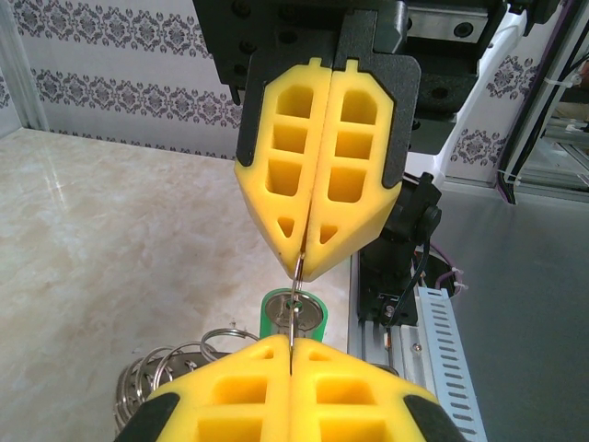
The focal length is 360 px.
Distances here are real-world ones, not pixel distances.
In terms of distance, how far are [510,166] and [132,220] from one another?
2.205 ft

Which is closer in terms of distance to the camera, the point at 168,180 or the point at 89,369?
the point at 89,369

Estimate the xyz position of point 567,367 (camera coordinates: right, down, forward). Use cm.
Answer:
(30.8, 15.9, 39.6)

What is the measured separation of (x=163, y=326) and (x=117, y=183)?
328mm

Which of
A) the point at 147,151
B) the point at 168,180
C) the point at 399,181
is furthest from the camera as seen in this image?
the point at 147,151

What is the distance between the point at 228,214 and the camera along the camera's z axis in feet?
1.89

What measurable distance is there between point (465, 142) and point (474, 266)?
0.932ft

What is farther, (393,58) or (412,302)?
(412,302)

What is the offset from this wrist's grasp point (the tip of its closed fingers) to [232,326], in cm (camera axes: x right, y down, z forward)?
(-6.3, 7.9, 30.9)

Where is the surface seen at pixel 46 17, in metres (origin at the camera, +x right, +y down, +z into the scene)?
(-0.469, -0.401, 0.694)

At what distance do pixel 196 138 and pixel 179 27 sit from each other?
0.708 ft

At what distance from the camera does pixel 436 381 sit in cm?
36.8

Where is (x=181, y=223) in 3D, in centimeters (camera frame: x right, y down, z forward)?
(-16.0, -0.1, 54.5)

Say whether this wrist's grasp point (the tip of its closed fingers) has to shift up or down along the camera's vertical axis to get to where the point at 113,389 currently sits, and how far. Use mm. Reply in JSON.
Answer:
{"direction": "down", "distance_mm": 120}

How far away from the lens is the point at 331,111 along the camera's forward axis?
109 millimetres

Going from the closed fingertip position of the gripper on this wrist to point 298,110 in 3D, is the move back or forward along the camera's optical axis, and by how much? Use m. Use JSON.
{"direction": "forward", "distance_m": 0.025}

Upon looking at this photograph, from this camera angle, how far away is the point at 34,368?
0.34 metres

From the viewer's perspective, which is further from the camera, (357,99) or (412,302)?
(412,302)

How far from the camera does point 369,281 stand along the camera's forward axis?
0.46m

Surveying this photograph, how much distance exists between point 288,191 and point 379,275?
14.82 inches

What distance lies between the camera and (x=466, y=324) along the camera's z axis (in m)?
0.43

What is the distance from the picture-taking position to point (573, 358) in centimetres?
40.6

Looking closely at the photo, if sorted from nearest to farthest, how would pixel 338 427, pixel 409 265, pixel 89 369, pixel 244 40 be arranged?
1. pixel 338 427
2. pixel 244 40
3. pixel 89 369
4. pixel 409 265

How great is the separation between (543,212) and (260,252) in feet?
1.76

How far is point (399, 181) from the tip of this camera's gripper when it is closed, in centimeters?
5.8

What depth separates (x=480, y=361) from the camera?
393 mm

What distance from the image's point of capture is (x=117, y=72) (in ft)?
2.41
